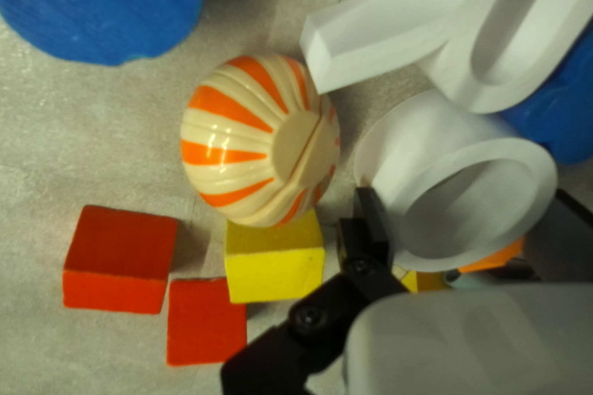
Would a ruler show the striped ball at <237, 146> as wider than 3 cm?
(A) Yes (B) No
A
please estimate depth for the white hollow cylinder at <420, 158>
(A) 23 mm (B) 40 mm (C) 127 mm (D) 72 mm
C
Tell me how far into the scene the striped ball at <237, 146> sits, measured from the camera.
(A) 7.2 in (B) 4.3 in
B
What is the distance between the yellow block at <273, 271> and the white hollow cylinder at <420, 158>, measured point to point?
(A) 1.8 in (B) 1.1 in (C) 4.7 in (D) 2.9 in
D
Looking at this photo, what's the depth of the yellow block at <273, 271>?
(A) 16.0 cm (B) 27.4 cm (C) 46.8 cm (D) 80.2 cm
A
